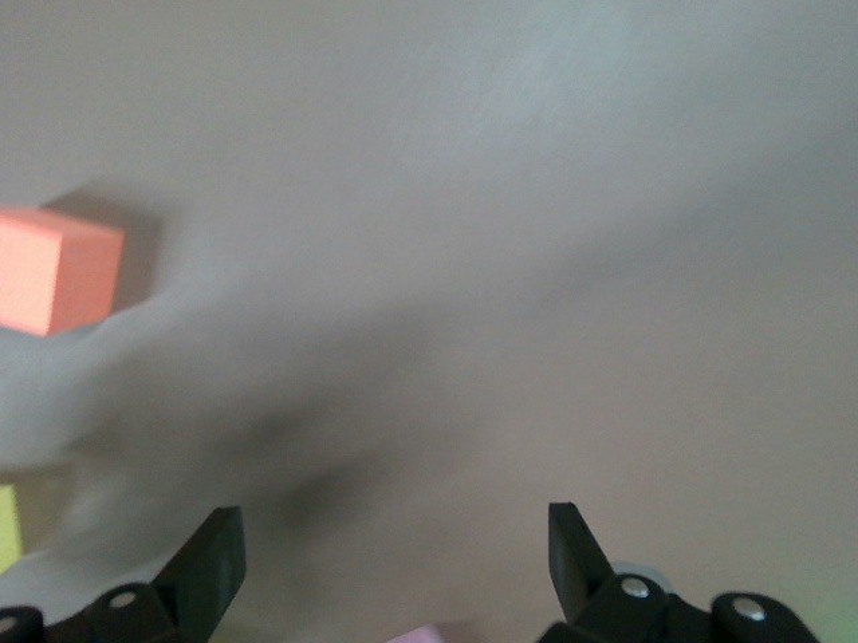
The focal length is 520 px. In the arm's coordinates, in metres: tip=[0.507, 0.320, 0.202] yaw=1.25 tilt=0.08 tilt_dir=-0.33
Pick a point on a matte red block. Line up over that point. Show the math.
Matte red block: at (58, 257)
Spot straight below the gripper: (413, 351)
Gap right in the picture ≈ -0.197 m
Gap up in the picture ≈ 0.074 m
Picture right, in the arm's axes = (cos(yaw), sin(yaw)) = (cos(1.25), sin(1.25)) = (0.315, 0.949)
Picture up, in the arm's axes = (-sin(yaw), cos(yaw)) = (-0.949, 0.315)
Move = gap right × picture right + gap up × picture up = -0.197 × (0.315, 0.949) + 0.074 × (-0.949, 0.315) = (-0.132, -0.164) m
Goal = tip + move = (0.507, 0.320) + (-0.132, -0.164) = (0.375, 0.156) m
Distance to move = √((-0.132)² + (-0.164)²) = 0.211 m
Lined up already (within 0.02 m)? 0.211 ≥ 0.02, so no
